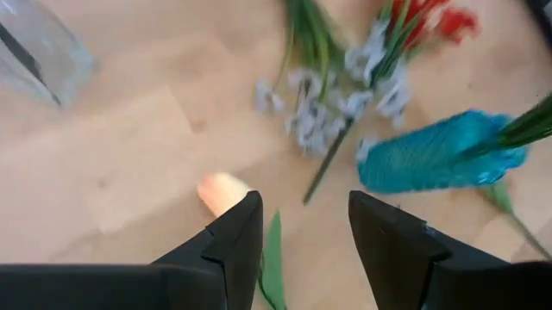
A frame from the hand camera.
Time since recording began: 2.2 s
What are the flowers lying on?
A light wooden surface

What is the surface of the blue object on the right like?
Bumpy and textured

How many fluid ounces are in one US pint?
16 fluid ounces

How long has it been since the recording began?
It has been 2.2 seconds since the recording began.

distance from fingertips to the point near (222, 191)?
13.9 cm

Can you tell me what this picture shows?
A black two-fingered gripper is over a light wooden surface scattered with flowers, with a textured blue vase-like object on the right and a clear object in the top left corner.

